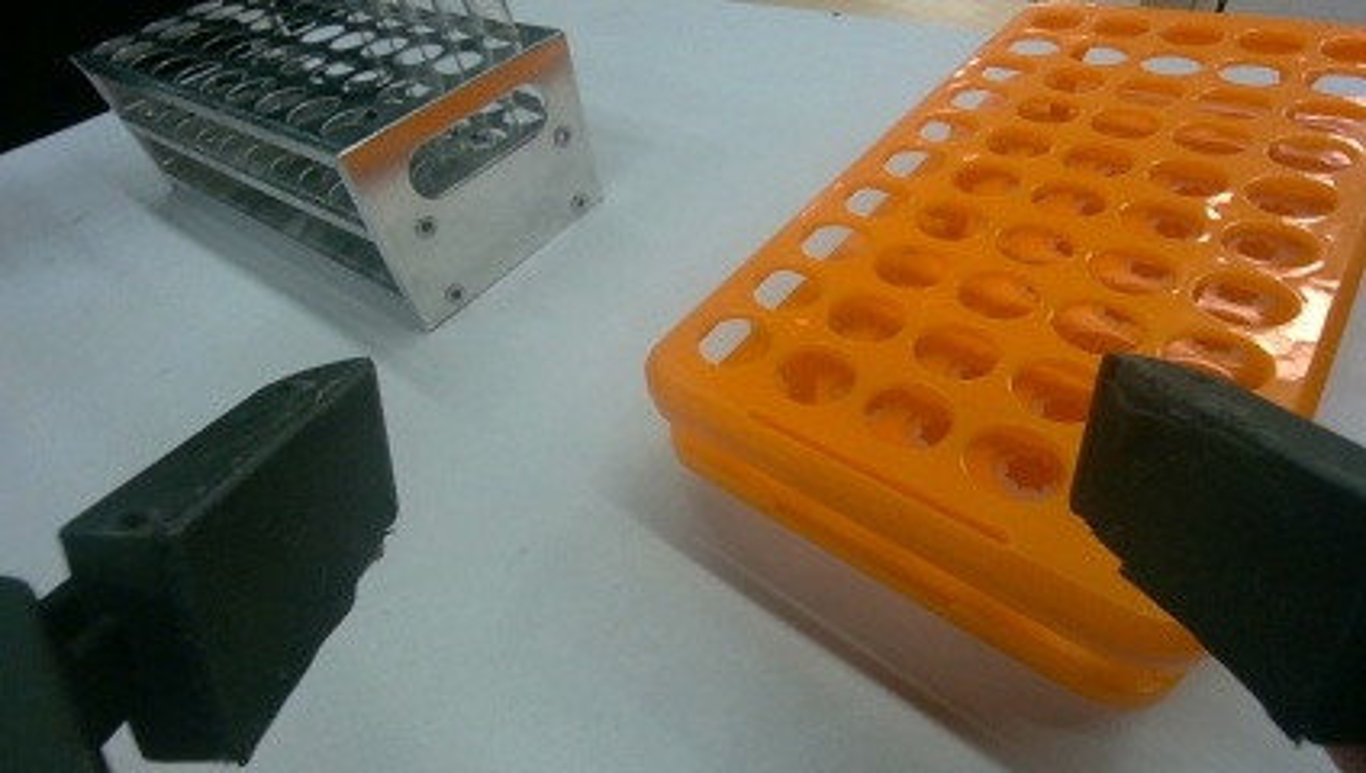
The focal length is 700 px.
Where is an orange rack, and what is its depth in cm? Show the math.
Location: (1067, 291)
Endpoints: (865, 157), (1309, 413)
Apparent size = √((1309 − 865)² + (413 − 157)²) = 513 px
Actual size ≈ 12.7 cm
Depth = focal length × actual size ÷ apparent size = 700 × 12.7 ÷ 513 = 17.3 cm
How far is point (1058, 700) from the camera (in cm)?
14.9
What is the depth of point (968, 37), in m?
0.374
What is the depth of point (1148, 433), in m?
0.072
